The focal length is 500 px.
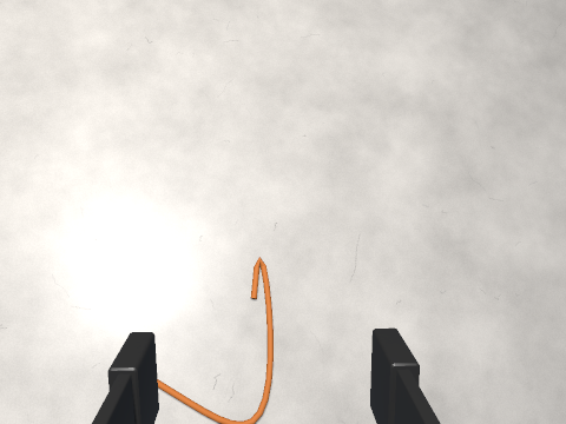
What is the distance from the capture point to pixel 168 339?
1.036 ft

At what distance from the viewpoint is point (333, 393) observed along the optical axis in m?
0.325

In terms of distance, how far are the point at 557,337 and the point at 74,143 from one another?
372mm

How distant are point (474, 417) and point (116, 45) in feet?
1.211

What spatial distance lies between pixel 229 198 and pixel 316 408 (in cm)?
15.2

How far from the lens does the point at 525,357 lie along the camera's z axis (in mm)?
357

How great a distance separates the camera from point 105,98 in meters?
0.360

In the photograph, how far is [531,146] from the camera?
0.416m

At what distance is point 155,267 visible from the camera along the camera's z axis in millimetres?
328

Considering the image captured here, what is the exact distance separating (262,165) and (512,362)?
0.737ft

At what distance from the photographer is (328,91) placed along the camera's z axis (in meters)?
0.397

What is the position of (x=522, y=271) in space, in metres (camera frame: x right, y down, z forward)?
(0.179, 0.044, 0.378)

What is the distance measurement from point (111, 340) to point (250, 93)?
0.672 ft

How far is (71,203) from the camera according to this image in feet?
1.088

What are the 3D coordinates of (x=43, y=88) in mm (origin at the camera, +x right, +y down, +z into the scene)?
(-173, -89, 353)

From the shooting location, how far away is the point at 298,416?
0.316m

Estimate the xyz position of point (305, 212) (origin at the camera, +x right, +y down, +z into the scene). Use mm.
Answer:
(16, 0, 361)

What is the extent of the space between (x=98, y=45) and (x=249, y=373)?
0.264 m
